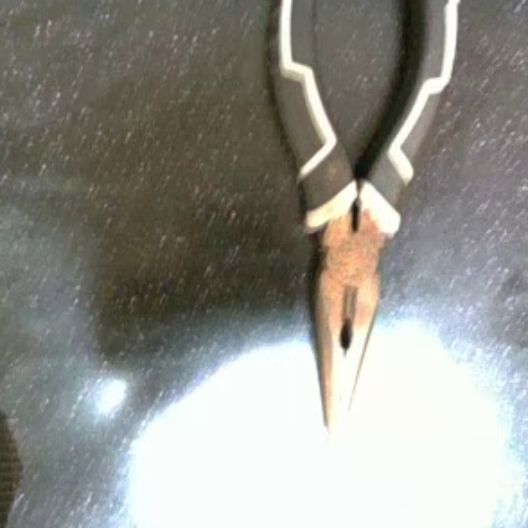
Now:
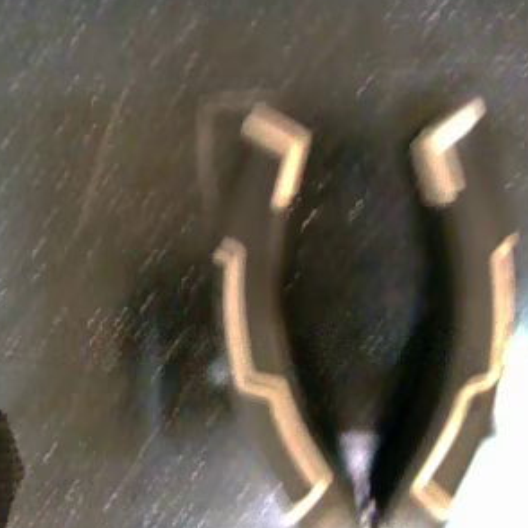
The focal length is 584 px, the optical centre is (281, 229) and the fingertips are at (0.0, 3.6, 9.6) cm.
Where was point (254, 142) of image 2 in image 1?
out of view
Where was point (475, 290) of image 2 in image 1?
[435, 24]
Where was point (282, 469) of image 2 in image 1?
[306, 131]
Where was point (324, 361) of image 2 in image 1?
[331, 86]
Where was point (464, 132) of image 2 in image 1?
out of view
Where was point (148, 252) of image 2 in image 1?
out of view
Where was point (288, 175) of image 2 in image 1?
out of view
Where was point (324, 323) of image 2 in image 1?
[332, 61]
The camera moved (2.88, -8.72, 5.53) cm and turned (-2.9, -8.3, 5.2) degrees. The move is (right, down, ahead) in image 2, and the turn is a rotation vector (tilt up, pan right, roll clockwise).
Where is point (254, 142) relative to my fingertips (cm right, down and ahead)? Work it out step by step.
Same point in image 1: out of view, so can't triangulate
Estimated depth ≈ 11.0 cm
Right of the camera = (x − centre x) × depth / focal length = (254 − 281) × 11.0 / 584 = -0.5 cm
Down from the camera = (y − centre y) × depth / focal length = (142 − 229) × 11.0 / 584 = -1.6 cm
Offset = (right, down, depth) − fingertips = (-0.5, -1.6, 11.0) − (0.0, 3.6, 9.6) = (-0.5, -5.2, 1.4) cm
Would the fingertips close on that exact spot? no
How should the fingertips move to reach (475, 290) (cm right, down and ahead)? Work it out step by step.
Same point in image 1: (435, 24)
Lens distortion: small
Without the rotation = (435, 24) rotated by (2.9, 8.3, -5.2) degrees = (511, -39)
Disparity in y = -39 − 290 = -329 px
Pixels from centre = -39 − 229 = -268 px
Depth = (focal length × move down − pixels from centre × move ahead) / disparity = (584 × (-8.72) − (-268) × 5.53) / (-329) = (-5092.48 − (-1482.04)) / (-329) = -3610.44 / (-329) = 11.0 cm
Right of the camera = (x − centre x) × depth / focal length = (475 − 281) × 11.0 / 584 = 3.7 cm
Down from the camera = (y − centre y) × depth / focal length = (290 − 229) × 11.0 / 584 = 1.1 cm
Offset = (right, down, depth) − fingertips = (3.7, 1.1, 11.0) − (0.0, 3.6, 9.6) = (3.7, -2.5, 1.4) cm
Would the fingertips close on that exact spot? no
